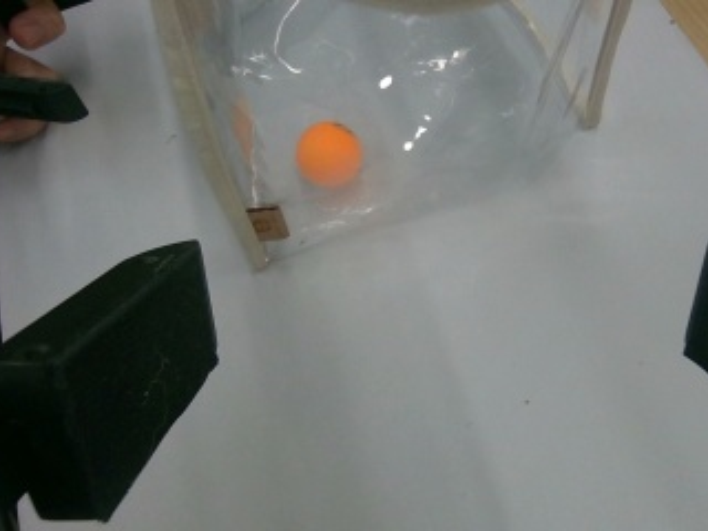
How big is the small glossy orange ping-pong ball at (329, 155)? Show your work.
True span ≈ 4.1 cm
Opposite edges: (329, 122), (329, 186)
Apparent span = 186 − 122 = 64 px
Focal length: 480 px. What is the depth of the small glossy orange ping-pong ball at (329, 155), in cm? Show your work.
Distance from the camera = focal length × true span / apparent span = 480 × 4.1 / 64 = 30.7 cm
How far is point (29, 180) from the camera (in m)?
0.332
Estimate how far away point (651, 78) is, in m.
0.329
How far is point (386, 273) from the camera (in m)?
0.295
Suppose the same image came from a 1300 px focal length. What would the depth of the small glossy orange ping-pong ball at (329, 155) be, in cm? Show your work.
Distance from the camera = focal length × true span / apparent span = 1300 × 4.1 / 64 = 83.3 cm
